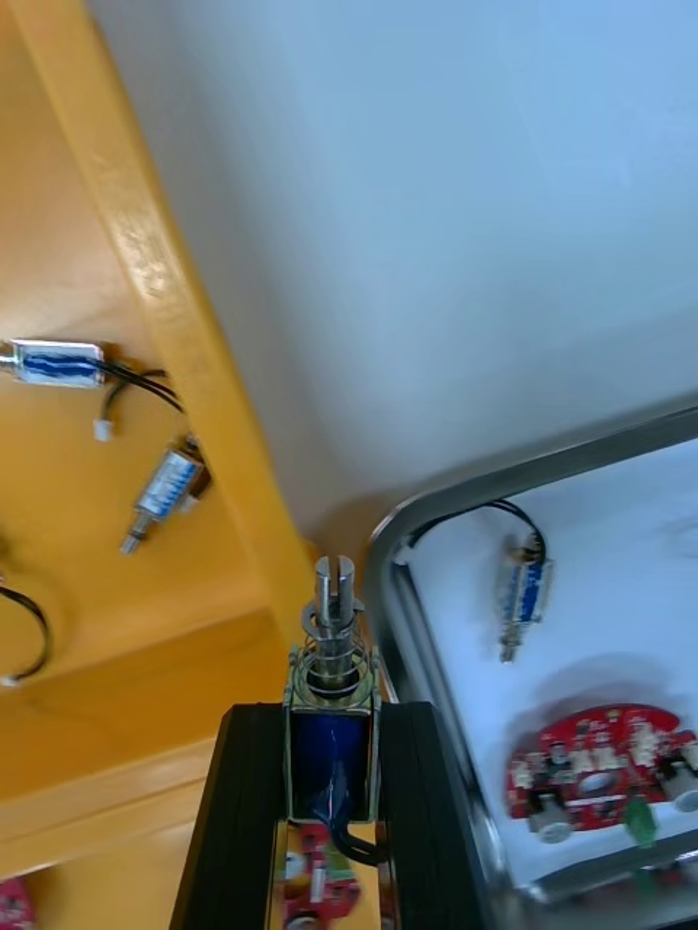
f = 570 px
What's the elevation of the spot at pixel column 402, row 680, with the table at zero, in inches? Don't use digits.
One inch.
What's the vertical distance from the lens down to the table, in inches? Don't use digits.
Nine inches.
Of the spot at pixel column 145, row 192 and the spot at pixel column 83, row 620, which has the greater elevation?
The spot at pixel column 145, row 192.
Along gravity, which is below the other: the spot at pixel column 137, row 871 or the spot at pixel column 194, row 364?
The spot at pixel column 137, row 871.
